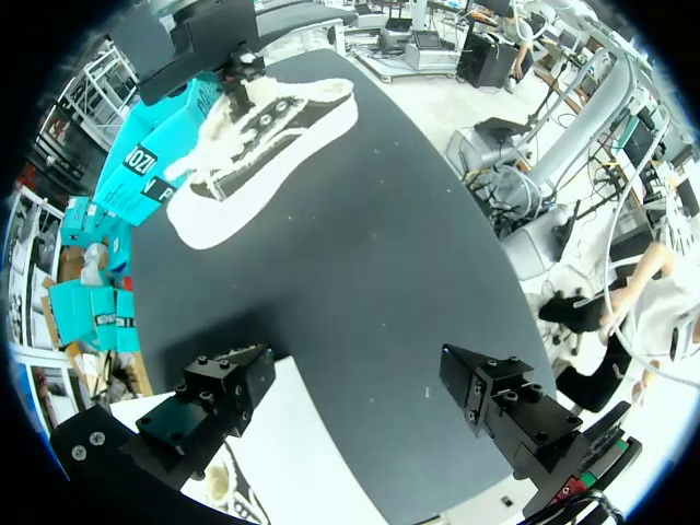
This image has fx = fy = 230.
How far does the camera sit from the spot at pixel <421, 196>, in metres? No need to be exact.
0.33m
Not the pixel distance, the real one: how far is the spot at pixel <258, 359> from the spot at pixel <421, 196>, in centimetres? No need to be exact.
32cm
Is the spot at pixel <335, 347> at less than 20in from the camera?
yes
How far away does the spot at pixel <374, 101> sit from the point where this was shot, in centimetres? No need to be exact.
39cm
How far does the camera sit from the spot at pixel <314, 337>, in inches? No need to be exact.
11in
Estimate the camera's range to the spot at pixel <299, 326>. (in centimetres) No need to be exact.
29cm
